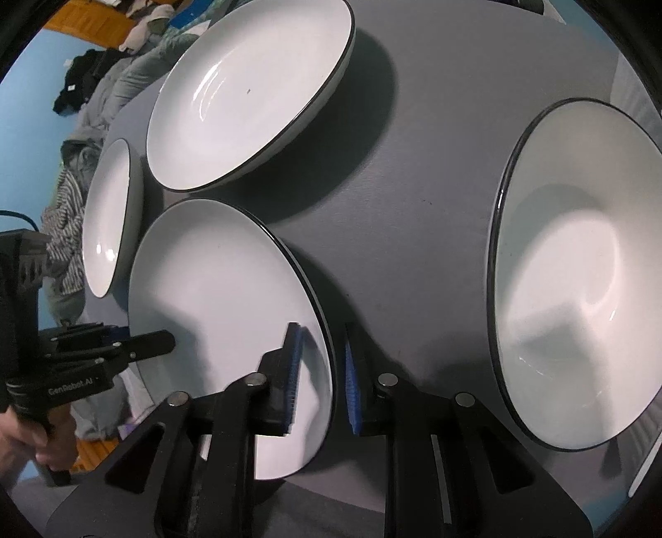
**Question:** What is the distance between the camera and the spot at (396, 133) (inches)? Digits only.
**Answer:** 4.6

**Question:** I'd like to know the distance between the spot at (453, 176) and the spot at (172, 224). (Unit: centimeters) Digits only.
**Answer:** 17.5

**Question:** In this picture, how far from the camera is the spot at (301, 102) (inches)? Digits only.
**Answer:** 4.8

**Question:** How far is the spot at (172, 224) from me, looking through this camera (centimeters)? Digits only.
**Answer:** 15.5

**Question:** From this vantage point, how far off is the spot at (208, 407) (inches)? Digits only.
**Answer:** 2.7

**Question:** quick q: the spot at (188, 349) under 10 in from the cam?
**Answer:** Yes

